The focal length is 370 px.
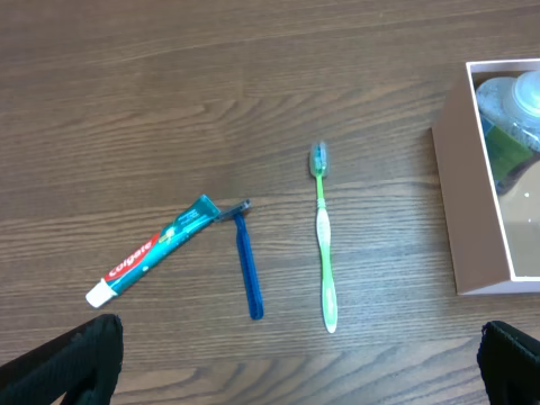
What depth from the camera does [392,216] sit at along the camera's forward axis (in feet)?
1.189

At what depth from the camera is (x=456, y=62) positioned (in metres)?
0.416

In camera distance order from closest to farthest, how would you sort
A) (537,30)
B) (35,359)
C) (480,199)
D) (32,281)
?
(35,359)
(480,199)
(32,281)
(537,30)

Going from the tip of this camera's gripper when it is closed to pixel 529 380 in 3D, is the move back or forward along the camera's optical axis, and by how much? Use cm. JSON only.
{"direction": "back", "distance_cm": 2.4}

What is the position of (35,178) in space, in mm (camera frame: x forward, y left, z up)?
(430, 260, 27)

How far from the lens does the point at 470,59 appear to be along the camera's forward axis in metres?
0.415

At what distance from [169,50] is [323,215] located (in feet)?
0.965

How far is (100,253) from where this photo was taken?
38.8cm

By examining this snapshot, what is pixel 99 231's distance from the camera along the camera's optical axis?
0.397 metres

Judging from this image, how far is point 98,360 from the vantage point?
0.088 m

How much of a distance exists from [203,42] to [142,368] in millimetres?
379

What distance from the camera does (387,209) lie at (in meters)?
0.366

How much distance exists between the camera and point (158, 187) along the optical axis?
407 mm

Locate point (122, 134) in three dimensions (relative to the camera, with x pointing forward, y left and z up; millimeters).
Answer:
(436, 169, 78)

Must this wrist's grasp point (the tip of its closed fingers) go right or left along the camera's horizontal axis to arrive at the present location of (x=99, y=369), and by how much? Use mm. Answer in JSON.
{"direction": "left", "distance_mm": 47}

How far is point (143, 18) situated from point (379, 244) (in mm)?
421

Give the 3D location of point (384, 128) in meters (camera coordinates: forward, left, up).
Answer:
(0.398, -0.128, 0.082)

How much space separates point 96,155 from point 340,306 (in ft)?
1.034

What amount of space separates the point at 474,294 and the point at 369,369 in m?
0.117

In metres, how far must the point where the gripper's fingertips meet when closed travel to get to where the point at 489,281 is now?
0.235

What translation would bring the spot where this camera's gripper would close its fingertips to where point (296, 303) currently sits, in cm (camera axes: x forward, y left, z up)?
(25.1, -1.8, -6.1)

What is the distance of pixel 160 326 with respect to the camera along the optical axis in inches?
13.96

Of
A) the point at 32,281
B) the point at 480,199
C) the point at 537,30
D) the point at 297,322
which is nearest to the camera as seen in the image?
the point at 480,199

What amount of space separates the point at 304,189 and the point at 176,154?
0.150 m

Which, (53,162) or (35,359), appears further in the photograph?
(53,162)

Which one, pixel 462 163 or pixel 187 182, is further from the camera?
pixel 187 182

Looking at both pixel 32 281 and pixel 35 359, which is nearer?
pixel 35 359
